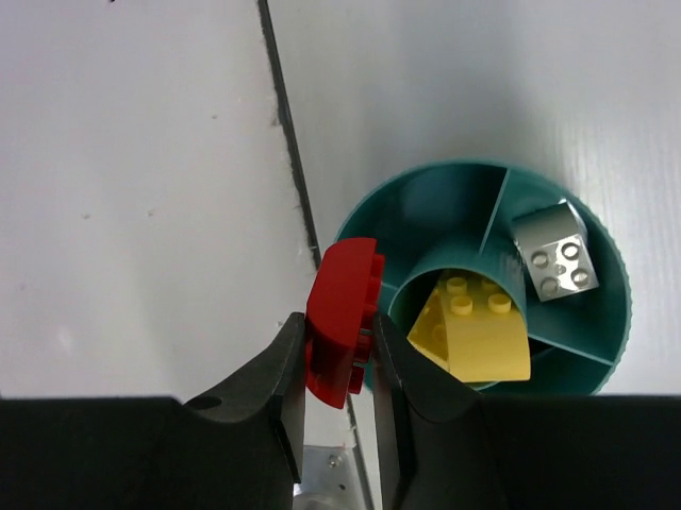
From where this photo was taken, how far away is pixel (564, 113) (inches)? 9.8 inches
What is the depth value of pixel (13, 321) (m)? 0.504 meters
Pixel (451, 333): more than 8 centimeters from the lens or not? yes
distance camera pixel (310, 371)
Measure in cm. 14.0 centimeters
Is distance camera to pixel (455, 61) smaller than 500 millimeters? yes
